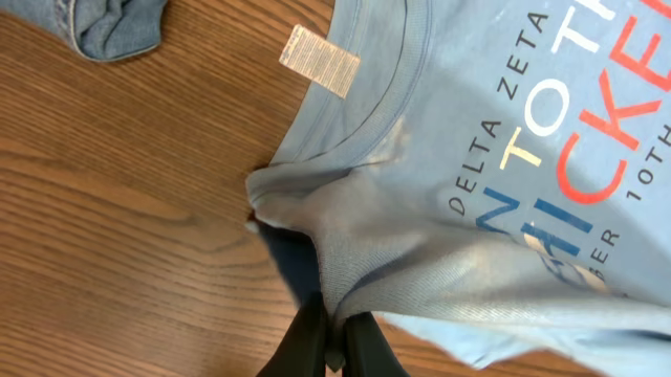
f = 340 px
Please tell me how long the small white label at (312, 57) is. The longest measurement of the small white label at (312, 57) is around 1.9 inches.
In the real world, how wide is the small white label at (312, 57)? The small white label at (312, 57) measures 1.0 inches across.
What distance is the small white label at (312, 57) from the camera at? In camera coordinates, the small white label at (312, 57) has a depth of 8.7 inches.
